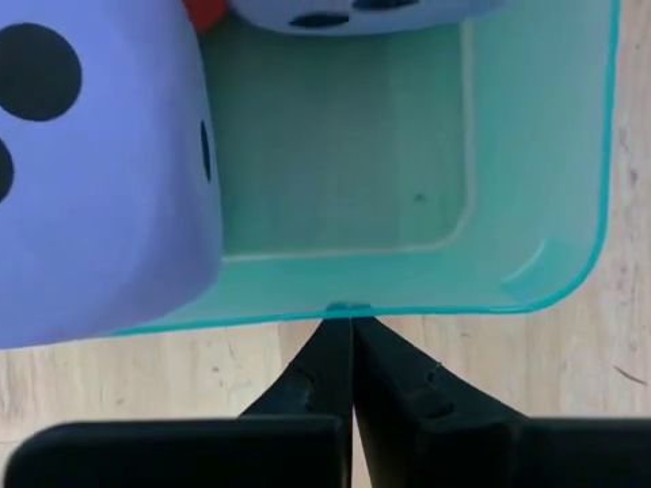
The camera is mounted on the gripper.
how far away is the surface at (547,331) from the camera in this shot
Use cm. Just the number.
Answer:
15.9
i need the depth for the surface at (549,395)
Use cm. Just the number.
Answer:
16.0
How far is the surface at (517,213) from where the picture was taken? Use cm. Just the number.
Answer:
17.1
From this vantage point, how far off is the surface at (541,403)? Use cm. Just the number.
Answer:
16.1
